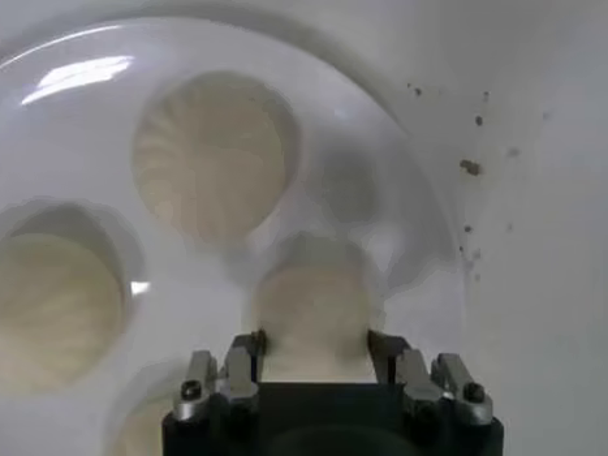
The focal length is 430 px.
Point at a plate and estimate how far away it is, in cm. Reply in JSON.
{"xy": [20, 151], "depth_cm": 21.8}
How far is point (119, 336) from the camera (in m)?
0.239
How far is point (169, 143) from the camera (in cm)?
22.6
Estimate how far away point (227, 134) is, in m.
0.228
